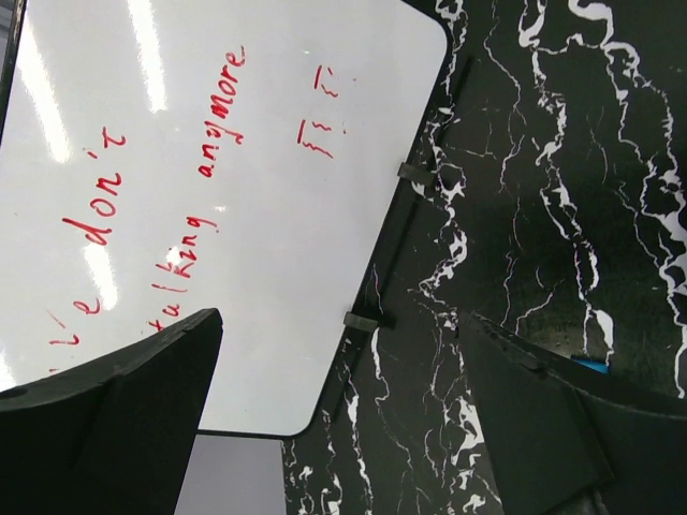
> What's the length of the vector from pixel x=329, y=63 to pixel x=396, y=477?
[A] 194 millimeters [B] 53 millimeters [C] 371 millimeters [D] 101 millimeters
[C]
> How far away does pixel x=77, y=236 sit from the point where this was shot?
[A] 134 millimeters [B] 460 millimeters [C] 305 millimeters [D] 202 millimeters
[C]
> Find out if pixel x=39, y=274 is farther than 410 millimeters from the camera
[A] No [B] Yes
[A]
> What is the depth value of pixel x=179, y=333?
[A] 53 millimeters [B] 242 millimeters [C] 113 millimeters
[C]
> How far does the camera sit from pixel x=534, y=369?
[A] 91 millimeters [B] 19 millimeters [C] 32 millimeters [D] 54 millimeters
[A]
